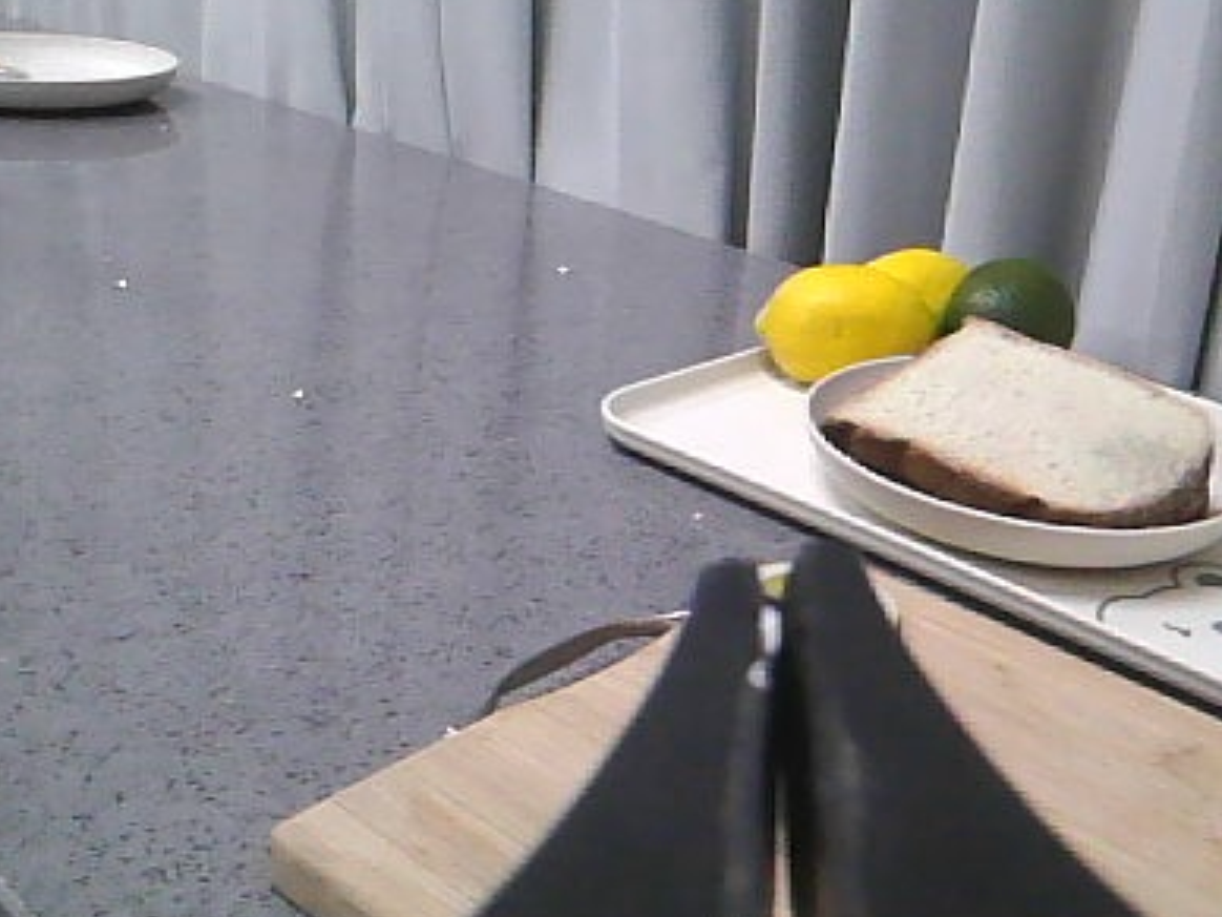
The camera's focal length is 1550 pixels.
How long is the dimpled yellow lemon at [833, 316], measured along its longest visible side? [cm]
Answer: ~7.8 centimetres.
